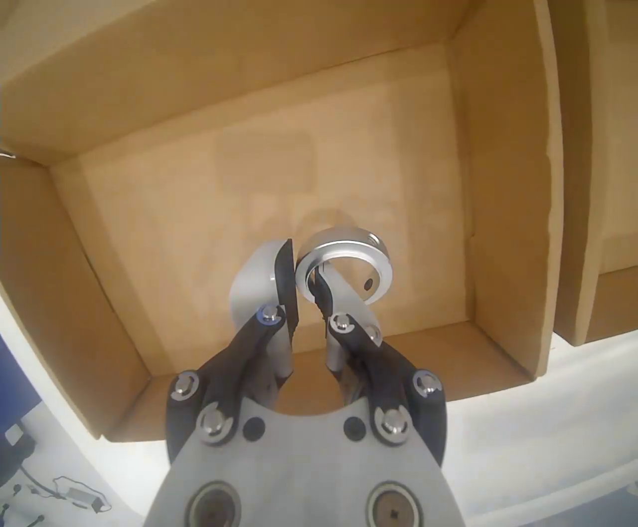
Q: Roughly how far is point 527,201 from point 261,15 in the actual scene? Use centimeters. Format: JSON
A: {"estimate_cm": 16.0}
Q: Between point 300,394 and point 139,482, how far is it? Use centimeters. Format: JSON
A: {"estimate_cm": 29.2}
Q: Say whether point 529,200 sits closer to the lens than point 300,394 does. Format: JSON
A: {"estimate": true}
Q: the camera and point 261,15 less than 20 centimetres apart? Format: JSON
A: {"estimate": true}
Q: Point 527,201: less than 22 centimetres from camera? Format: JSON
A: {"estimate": true}
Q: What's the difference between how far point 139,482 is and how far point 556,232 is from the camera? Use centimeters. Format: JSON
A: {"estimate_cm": 16.7}
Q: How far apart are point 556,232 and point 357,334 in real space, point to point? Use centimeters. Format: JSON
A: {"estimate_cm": 11.0}
